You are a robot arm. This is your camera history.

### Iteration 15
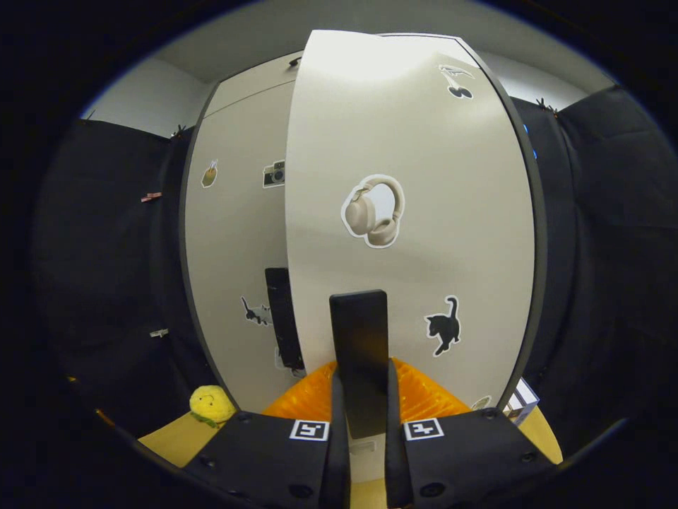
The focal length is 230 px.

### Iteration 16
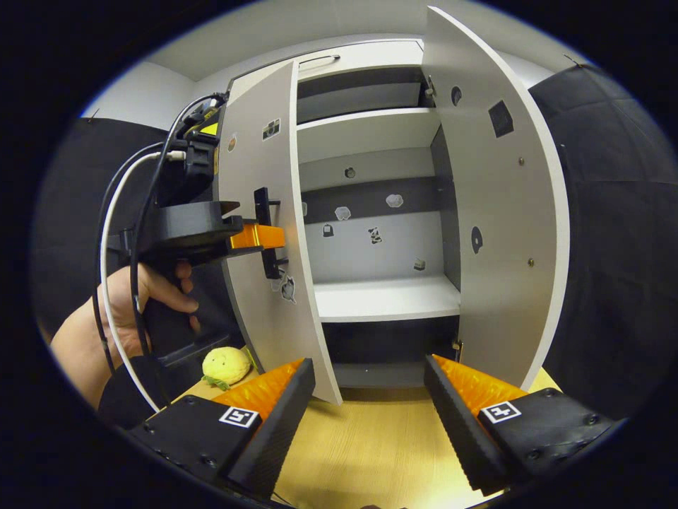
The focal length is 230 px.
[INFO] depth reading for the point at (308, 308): 30.3 cm
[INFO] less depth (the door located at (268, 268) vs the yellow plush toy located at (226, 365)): The door
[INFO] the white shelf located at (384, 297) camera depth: 51.3 cm
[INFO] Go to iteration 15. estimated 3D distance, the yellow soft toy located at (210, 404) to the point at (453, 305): 78.3 cm
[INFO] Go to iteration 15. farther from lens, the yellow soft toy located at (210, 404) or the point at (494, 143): The yellow soft toy located at (210, 404)
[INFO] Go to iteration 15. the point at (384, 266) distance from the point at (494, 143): 16.6 cm
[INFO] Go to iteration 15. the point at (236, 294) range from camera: 29.0 cm
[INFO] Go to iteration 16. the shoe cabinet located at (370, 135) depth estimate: 48.7 cm
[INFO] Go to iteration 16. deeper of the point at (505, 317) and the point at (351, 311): The point at (351, 311)
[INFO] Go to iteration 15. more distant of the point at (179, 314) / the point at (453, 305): The point at (179, 314)
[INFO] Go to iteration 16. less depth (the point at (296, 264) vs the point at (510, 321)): The point at (510, 321)
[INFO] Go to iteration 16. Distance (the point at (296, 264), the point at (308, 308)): 7.0 cm
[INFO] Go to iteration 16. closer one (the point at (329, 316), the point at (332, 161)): The point at (329, 316)
